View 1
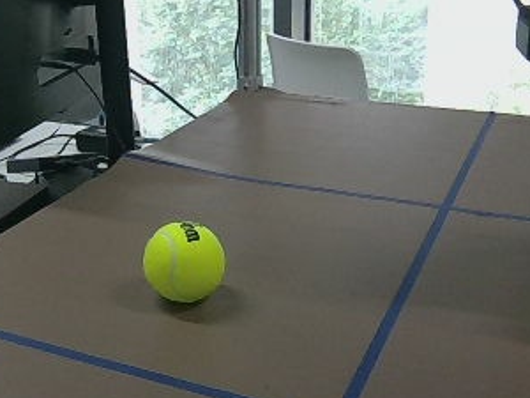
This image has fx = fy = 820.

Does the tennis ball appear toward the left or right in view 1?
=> Left.
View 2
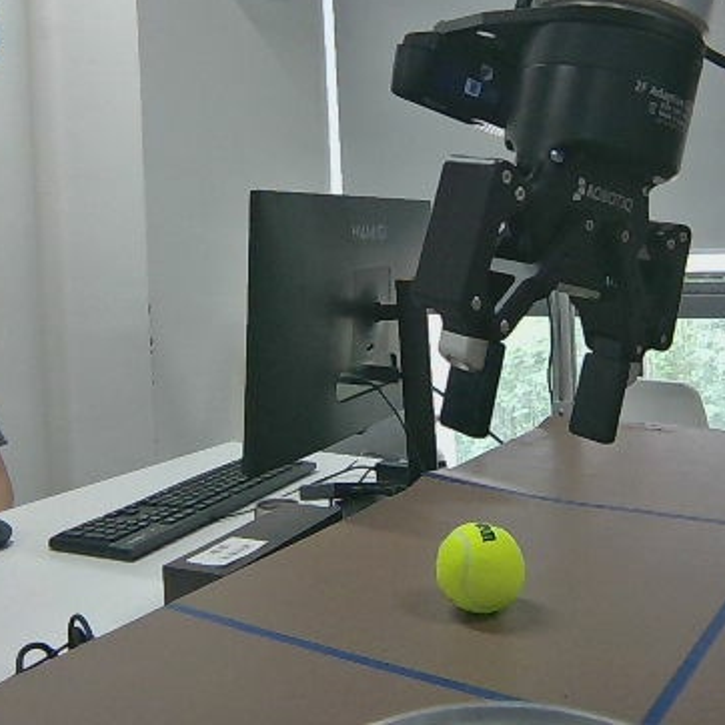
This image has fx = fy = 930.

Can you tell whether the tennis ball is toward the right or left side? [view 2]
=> Right.
